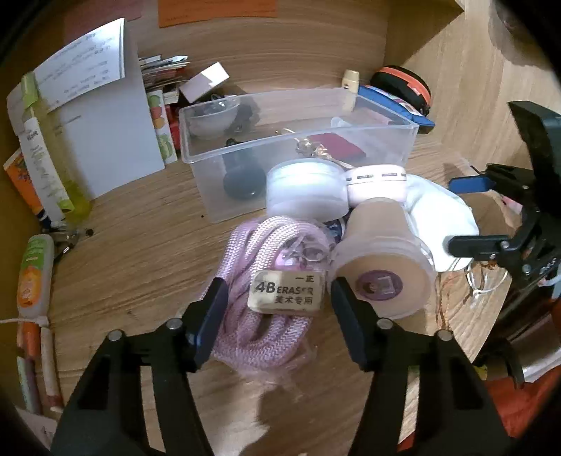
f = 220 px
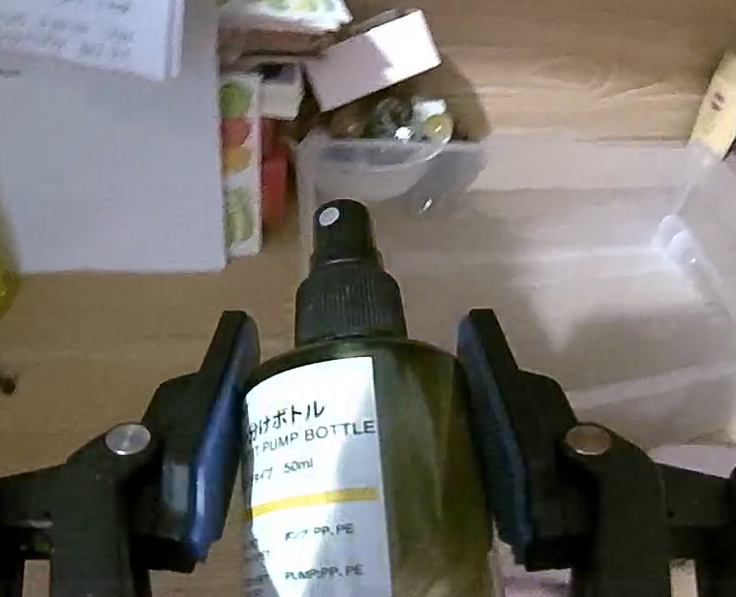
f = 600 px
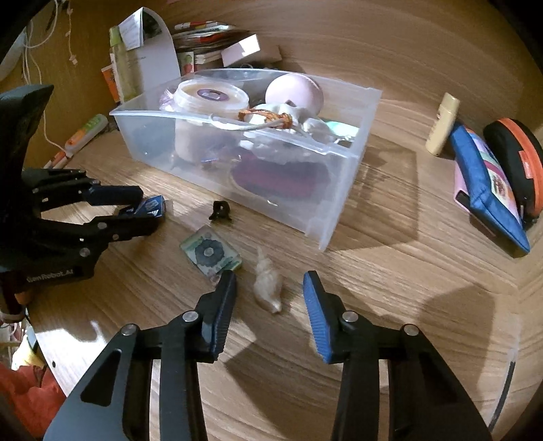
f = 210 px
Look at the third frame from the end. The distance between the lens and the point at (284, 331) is 11 cm.
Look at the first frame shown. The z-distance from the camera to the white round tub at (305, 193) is 14 cm.
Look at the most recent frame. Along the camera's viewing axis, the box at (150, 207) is 16 cm out.
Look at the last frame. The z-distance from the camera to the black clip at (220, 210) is 16 cm.
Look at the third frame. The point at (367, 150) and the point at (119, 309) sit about 29 cm from each other.
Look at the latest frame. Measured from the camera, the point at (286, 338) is 11 cm away.
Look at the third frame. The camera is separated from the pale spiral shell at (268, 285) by 11 cm.
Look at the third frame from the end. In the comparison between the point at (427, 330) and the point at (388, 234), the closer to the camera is the point at (388, 234).
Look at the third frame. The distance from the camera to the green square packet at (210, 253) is 13 cm.
